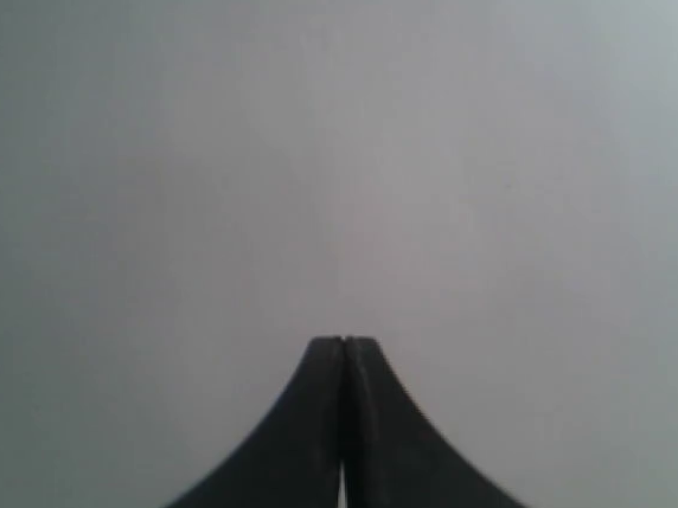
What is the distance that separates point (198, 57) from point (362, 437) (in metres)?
0.28

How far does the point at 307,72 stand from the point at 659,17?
0.23 metres

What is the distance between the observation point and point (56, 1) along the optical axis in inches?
12.29

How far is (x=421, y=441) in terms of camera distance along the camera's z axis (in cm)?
8.1

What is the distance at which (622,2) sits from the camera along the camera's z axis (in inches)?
14.58

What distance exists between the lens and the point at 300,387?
95 mm

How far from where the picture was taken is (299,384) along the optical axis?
0.316 feet

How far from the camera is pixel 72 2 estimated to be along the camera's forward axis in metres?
0.31

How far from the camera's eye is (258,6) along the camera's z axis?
0.33 meters

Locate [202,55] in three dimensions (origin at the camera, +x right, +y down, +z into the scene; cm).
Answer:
(-7.6, -11.0, 31.9)

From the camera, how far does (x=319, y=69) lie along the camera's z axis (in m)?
0.33

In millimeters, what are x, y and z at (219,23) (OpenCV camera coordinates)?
(-67, -130, 324)

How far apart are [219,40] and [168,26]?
0.03 m

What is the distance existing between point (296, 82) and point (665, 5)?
0.25 m

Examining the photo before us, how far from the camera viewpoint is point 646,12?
0.37 m

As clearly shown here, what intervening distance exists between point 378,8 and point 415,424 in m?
0.31

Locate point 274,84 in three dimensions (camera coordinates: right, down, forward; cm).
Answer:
(-3.6, -9.5, 32.4)
